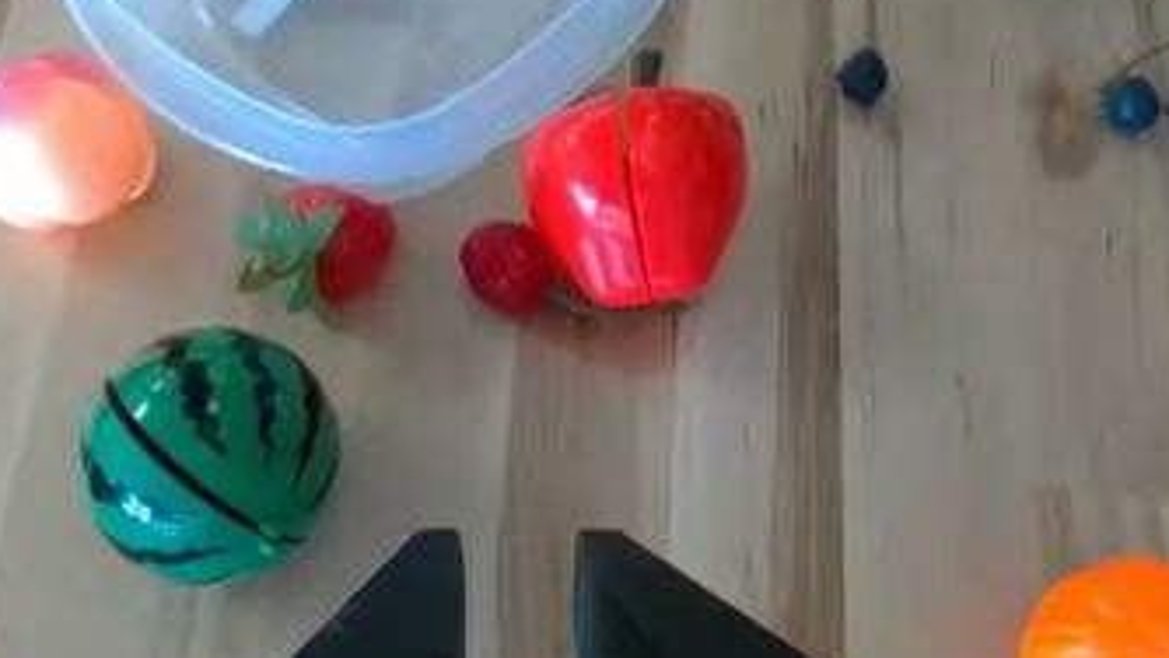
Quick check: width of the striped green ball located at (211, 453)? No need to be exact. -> 6 centimetres.
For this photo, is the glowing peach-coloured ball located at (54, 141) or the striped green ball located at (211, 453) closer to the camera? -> The striped green ball.
